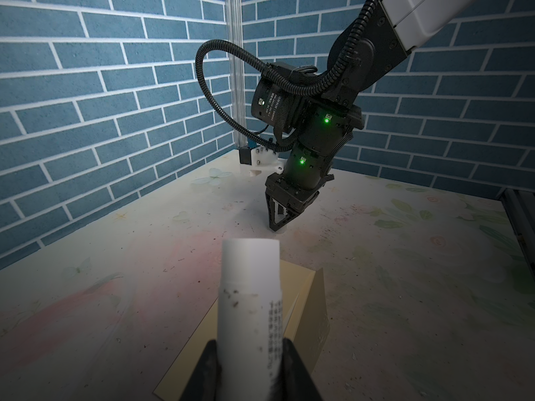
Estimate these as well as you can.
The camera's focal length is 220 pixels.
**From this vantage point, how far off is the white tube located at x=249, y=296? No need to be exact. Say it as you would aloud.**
seven centimetres

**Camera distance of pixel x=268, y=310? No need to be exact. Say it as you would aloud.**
eight centimetres

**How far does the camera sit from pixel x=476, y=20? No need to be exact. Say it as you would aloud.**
forty-nine centimetres

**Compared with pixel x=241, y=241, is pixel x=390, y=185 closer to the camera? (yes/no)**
no

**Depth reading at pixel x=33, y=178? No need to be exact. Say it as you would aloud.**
thirty-seven centimetres

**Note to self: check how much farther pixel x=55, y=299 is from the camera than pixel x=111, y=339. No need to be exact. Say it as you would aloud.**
four centimetres

